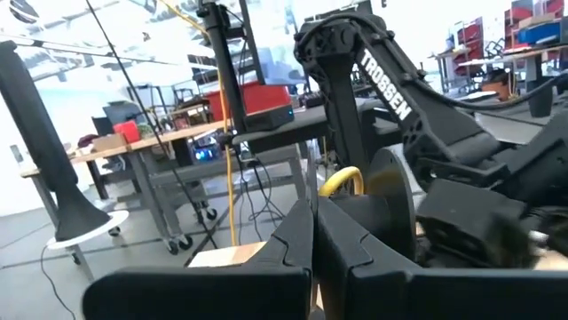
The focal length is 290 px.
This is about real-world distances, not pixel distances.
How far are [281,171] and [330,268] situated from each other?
7.264 feet

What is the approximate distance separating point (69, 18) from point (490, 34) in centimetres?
673.5

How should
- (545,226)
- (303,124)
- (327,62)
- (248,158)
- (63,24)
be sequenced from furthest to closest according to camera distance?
(63,24) > (248,158) > (303,124) > (327,62) > (545,226)

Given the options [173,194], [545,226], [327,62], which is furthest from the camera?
[173,194]

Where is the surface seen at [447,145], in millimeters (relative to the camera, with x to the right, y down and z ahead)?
(149, -16, 263)

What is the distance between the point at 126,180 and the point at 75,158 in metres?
0.769

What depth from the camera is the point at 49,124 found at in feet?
4.820

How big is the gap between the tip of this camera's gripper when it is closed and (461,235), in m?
0.129

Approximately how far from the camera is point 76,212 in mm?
1508

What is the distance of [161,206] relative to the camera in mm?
2460

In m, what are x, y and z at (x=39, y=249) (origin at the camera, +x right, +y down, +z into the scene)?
(-2.855, 0.998, 3.286)

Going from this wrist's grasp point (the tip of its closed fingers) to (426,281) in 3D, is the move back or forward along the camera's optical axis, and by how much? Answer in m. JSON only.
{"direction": "back", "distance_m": 0.075}

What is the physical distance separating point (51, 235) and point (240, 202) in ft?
8.724

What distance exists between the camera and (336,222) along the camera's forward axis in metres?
0.081

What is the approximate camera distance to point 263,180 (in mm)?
2295

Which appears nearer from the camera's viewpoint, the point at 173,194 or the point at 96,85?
the point at 173,194

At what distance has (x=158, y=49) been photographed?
16.070 feet

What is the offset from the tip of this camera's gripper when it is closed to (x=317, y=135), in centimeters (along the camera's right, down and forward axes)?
(8.3, -10.1, 75.5)

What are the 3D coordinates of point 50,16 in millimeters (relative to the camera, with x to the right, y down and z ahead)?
(-3479, -2155, 4189)

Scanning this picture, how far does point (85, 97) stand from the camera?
4501mm

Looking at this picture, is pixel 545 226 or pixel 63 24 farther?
pixel 63 24

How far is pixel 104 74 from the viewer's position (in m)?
4.674

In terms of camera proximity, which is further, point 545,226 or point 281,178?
point 281,178

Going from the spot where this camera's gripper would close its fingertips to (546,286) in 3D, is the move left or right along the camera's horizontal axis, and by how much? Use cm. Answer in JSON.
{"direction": "right", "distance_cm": 2.1}

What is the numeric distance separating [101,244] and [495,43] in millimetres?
6388

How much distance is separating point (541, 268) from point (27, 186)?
598.4 centimetres

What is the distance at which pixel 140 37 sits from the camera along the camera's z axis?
476.6cm
